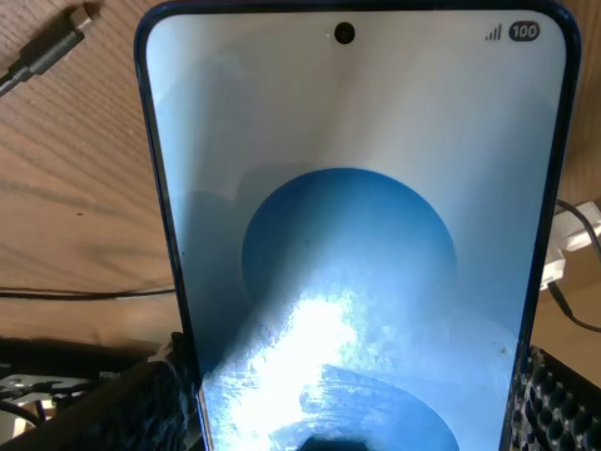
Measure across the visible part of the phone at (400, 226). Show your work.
Physical size ≈ 7.0 cm
Endpoints: (164, 226), (549, 226)
Apparent size = 549 - 164 = 385 px
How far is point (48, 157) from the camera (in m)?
0.196
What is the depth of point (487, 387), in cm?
8.6
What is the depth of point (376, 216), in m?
0.073
